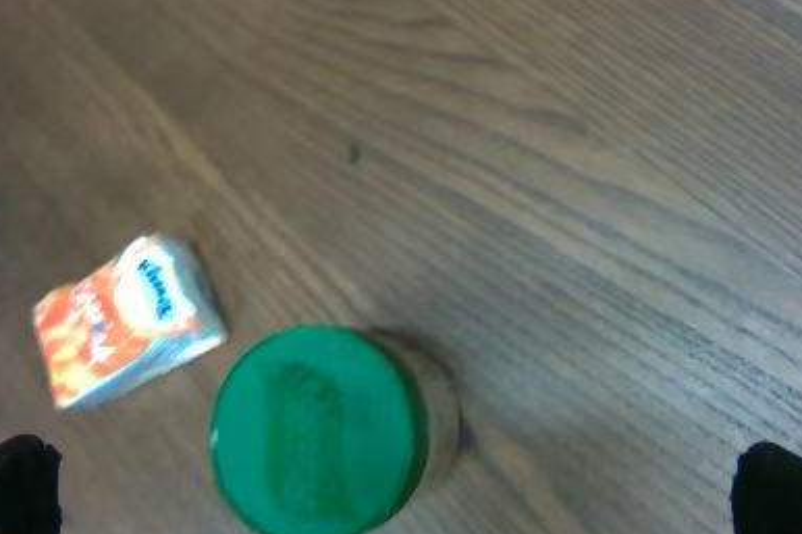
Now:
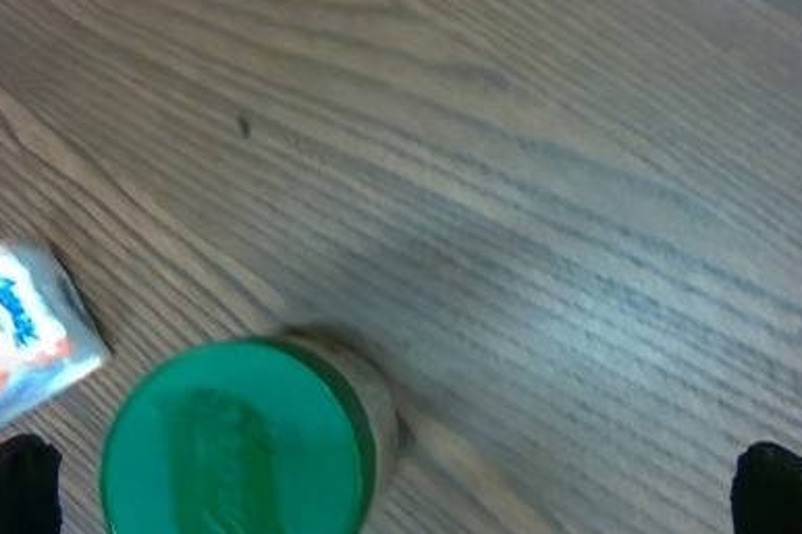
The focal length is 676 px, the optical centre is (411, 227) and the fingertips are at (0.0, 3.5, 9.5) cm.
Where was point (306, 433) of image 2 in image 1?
[372, 406]
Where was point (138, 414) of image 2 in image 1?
[243, 376]
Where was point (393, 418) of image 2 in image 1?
[455, 416]
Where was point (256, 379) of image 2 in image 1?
[337, 357]
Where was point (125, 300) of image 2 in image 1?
[244, 292]
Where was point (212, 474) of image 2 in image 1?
[296, 432]
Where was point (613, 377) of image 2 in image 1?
[662, 405]
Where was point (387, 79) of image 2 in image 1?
[479, 121]
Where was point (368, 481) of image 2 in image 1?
[420, 454]
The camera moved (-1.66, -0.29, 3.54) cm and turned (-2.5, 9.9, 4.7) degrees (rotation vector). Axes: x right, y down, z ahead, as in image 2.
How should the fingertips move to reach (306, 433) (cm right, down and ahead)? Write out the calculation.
In image 1: (372, 406)
Lens distortion: small
Without the rotation = (372, 406) rotated by (2.5, -9.9, -4.7) degrees = (268, 386)
Parallax in y = 386 − 433 = -47 px
Pixels from centre = 386 − 227 = 159 px
Depth = (focal length × move down − pixels from centre × move ahead) / parallax = (676 × (-0.29) − 159 × 3.54) / (-47) = (-196.04 − 562.86) / (-47) = -758.9 / (-47) = 16.1 cm
Right of the camera = (x − centre x) × depth / focal length = (306 − 411) × 16.1 / 676 = -2.5 cm
Down from the camera = (y − centre y) × depth / focal length = (433 − 227) × 16.1 / 676 = 4.9 cm
Offset = (right, down, depth) − fingertips = (-2.5, 4.9, 16.1) − (0.0, 3.5, 9.5) = (-2.5, 1.4, 6.6) cm
Would closing now pinch that exact spot? no
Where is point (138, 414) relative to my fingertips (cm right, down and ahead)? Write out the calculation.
In image 1: (243, 376)
Lens distortion: small
Without the rotation = (243, 376) rotated by (2.5, -9.9, -4.7) degrees = (127, 372)
Parallax in y = 372 − 414 = -42 px
Pixels from centre = 372 − 227 = 145 px
Depth = (focal length × move down − pixels from centre × move ahead) / parallax = (676 × (-0.29) − 145 × 3.54) / (-42) = (-196.04 − 513.3) / (-42) = -709.34 / (-42) = 16.9 cm
Right of the camera = (x − centre x) × depth / focal length = (138 − 411) × 16.9 / 676 = -6.8 cm
Down from the camera = (y − centre y) × depth / focal length = (414 − 227) × 16.9 / 676 = 4.7 cm
Offset = (right, down, depth) − fingertips = (-6.8, 4.7, 16.9) − (0.0, 3.5, 9.5) = (-6.8, 1.2, 7.4) cm
Would closing now pinch that exact spot? no
